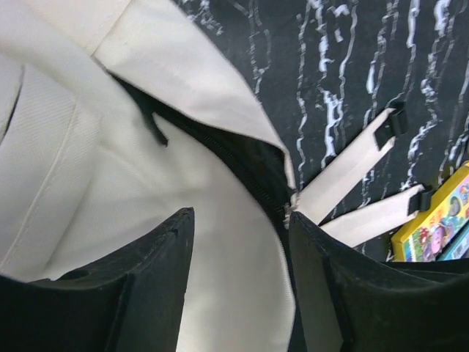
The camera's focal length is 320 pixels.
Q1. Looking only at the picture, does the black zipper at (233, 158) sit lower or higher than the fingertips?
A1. Higher.

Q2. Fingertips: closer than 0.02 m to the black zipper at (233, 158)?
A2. No.

